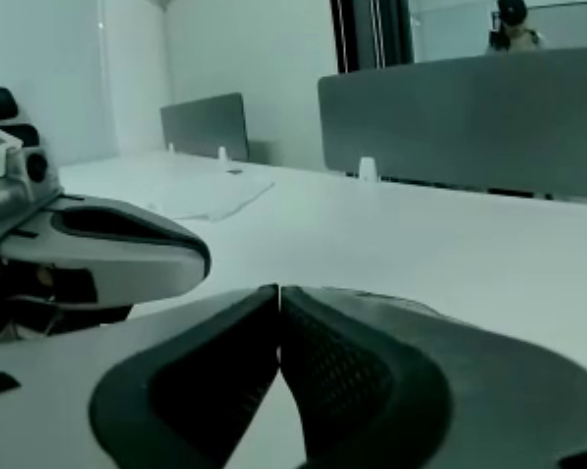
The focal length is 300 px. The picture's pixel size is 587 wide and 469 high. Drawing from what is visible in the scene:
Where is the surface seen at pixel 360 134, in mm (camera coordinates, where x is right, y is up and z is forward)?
(160, 228, 660)

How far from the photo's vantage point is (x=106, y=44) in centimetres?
132.3

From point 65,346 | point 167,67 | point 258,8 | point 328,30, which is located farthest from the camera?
point 167,67

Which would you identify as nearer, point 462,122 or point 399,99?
point 462,122

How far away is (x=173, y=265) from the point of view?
5.61 inches

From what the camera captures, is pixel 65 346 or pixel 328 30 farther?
pixel 328 30

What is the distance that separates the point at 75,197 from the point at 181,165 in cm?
99.3

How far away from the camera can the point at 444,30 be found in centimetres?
87.4

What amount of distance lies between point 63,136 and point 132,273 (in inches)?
70.87

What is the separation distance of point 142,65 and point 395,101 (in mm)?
1683

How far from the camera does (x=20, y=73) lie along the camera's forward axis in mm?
1071

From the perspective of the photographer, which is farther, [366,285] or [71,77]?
[71,77]

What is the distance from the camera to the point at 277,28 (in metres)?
0.941

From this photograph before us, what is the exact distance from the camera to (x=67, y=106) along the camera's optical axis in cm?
131.1

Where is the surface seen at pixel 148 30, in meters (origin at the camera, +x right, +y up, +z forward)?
(-0.946, 1.242, 1.441)

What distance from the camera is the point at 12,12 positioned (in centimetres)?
90.4

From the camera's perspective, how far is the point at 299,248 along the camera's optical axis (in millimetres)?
451

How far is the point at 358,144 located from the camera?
677 millimetres

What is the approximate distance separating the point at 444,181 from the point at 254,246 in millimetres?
399

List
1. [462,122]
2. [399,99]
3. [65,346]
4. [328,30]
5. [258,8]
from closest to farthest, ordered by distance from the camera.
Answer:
[65,346] → [462,122] → [399,99] → [328,30] → [258,8]

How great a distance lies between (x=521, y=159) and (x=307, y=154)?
0.769 m

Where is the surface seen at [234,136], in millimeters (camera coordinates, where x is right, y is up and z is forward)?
(-216, 349, 1020)

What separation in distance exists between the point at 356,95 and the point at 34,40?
1784 millimetres
